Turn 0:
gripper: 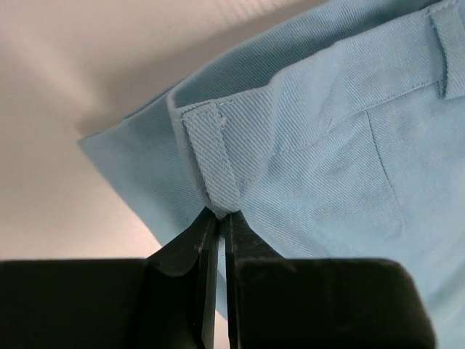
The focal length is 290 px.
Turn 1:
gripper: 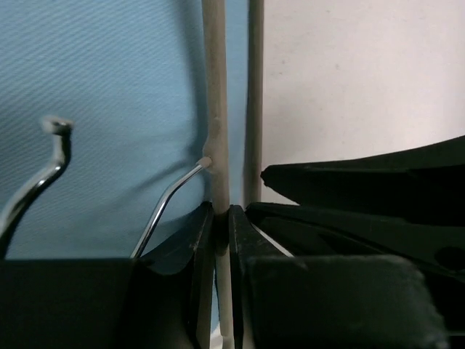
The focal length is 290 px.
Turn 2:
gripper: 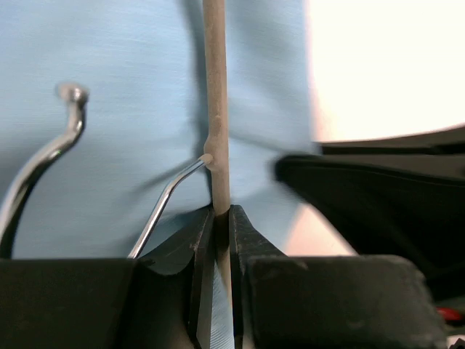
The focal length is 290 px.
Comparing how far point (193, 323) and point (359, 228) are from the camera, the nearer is point (193, 323).
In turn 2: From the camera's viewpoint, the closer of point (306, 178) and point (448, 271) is point (448, 271).
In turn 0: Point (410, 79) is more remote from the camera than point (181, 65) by 1.3 inches.
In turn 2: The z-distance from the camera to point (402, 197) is 4.4 inches.
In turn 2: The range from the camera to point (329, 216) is 5.6 inches.
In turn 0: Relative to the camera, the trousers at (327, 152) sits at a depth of 7.6 inches.
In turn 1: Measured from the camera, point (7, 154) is 3.8 inches away.
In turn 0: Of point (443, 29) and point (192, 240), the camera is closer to point (192, 240).
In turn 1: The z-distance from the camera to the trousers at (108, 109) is 4.3 inches.
